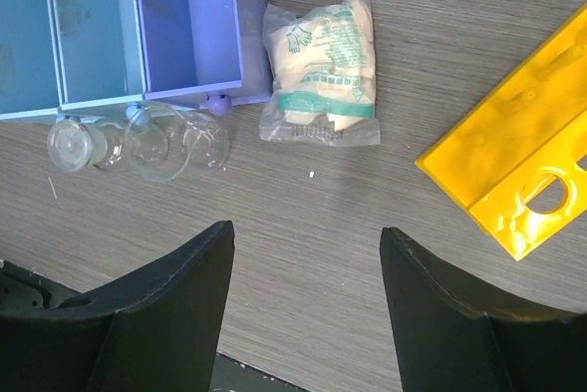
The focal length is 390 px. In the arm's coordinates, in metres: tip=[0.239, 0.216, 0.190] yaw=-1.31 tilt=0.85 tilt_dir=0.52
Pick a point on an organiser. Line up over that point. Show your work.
Organiser: at (102, 31)
Where the gripper would land: (369, 199)
Gap right in the picture ~ -0.227 m
Gap up in the picture ~ 0.141 m
Picture right, in the arm's axes = (cos(yaw), sin(yaw)) = (cos(-1.31), sin(-1.31)) = (0.258, -0.966)
Picture up, in the arm's axes = (-sin(yaw), cos(yaw)) = (0.966, 0.258)
Move = gap right * picture right + gap up * picture up = -0.227 * (0.258, -0.966) + 0.141 * (0.966, 0.258) = (0.078, 0.256) m
Target = tip + move = (0.239, 0.216) + (0.078, 0.256) = (0.317, 0.472) m
Distance to move = sqrt(0.078**2 + 0.256**2) = 0.268 m
Lined up to begin with (within 0.02 m)? 0.268 >= 0.02, so no
